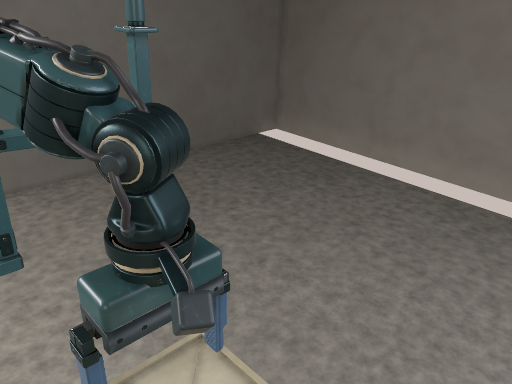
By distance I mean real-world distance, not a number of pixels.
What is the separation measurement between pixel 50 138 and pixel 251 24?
13.467 ft

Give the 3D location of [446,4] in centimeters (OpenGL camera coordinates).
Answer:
(142.3, 140.1, -319.2)

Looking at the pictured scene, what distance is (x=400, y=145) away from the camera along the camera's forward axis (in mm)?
3768

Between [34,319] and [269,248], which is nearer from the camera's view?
[34,319]

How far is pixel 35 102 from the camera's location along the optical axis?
28.3 centimetres

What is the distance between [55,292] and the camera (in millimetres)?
2078

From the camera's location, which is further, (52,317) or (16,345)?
(52,317)

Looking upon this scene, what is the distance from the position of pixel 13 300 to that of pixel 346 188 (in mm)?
2351

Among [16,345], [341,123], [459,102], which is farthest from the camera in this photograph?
[341,123]

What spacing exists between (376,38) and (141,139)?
3.79 metres

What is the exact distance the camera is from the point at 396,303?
209.5 cm

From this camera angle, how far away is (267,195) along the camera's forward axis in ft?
10.45

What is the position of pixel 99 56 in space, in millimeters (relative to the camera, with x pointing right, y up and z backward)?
(-105, 91, -286)

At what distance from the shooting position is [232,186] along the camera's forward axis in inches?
130.39

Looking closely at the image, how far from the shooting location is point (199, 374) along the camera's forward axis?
0.77 metres

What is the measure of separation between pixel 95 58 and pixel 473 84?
3.47 metres

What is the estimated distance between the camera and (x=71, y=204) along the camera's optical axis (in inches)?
115.60

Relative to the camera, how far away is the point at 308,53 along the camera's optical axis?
13.852 ft

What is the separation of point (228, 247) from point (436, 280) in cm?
115.6

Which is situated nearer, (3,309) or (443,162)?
(3,309)

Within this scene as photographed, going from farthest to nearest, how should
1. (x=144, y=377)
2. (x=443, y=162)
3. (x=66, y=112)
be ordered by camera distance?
(x=443, y=162) > (x=144, y=377) > (x=66, y=112)

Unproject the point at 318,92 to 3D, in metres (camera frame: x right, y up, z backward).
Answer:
(0.623, 0.992, -4.260)

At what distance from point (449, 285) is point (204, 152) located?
246.7 cm
